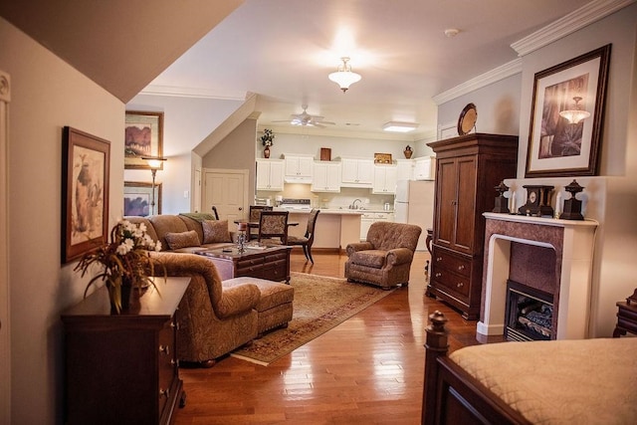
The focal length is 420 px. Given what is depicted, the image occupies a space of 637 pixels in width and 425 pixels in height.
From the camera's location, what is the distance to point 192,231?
6094 millimetres

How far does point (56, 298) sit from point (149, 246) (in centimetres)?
46

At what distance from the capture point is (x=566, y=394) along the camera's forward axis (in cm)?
143

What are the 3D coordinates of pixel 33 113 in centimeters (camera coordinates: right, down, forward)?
(-114, -39, 167)

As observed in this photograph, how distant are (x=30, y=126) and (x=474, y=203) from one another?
4132 mm

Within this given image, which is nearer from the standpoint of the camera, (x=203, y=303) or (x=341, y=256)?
(x=203, y=303)

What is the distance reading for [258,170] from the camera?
398 inches

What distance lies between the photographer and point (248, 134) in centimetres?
824

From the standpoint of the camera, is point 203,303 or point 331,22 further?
point 331,22

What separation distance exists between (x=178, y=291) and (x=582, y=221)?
9.43 ft

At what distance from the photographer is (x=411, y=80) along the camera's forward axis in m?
5.66

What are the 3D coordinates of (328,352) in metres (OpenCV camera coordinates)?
(0.09, 1.20, 3.58)

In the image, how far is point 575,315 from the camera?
312cm

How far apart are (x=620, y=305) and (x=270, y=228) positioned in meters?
4.81

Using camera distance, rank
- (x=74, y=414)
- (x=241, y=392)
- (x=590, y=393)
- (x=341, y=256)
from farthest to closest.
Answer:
(x=341, y=256) > (x=241, y=392) > (x=74, y=414) > (x=590, y=393)

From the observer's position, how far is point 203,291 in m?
3.01

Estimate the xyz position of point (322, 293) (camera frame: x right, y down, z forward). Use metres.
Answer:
(0.06, 1.09, 5.65)

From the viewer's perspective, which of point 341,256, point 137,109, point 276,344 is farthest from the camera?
point 341,256

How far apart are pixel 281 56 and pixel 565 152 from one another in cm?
312

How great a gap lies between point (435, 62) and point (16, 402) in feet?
15.8

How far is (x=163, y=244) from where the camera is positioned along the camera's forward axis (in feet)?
18.5

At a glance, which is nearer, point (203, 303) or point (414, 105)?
point (203, 303)

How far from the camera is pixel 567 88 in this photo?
3.56 metres
